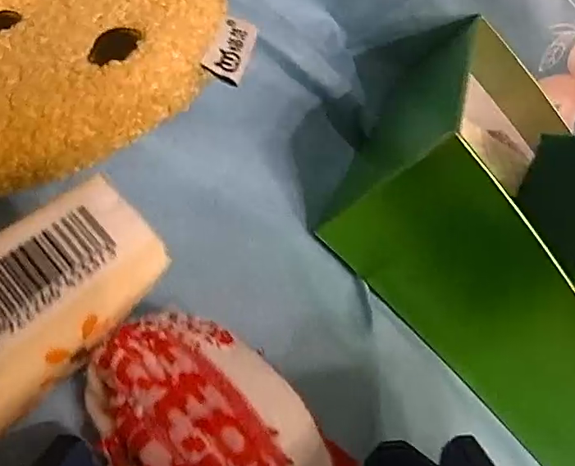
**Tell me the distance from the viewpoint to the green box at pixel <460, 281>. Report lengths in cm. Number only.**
18.2

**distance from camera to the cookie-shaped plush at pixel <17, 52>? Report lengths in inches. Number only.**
4.1

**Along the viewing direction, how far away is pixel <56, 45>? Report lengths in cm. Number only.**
10.6

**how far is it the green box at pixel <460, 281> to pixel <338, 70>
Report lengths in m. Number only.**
0.144

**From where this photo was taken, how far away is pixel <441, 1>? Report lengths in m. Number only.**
0.282

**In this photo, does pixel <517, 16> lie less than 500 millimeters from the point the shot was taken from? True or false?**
true

